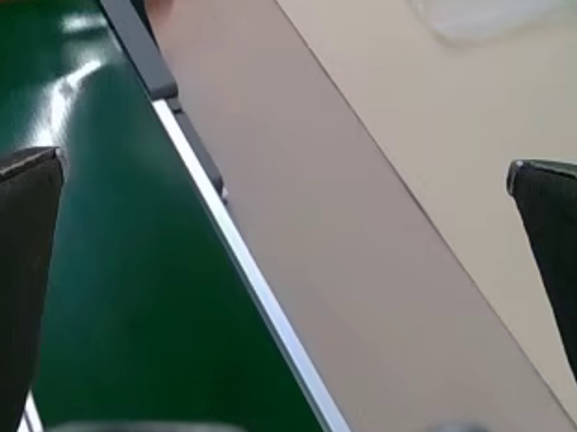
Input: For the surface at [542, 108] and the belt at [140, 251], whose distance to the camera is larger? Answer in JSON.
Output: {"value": "surface at [542, 108]"}
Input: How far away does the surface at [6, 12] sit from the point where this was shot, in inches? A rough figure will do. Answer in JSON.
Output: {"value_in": 12}
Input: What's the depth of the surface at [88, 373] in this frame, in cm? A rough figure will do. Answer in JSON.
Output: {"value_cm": 22}
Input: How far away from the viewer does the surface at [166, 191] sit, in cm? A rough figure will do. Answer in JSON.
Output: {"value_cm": 27}
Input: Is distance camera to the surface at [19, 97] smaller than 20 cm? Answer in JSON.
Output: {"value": false}
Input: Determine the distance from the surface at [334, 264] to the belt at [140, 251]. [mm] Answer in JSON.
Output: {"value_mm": 117}
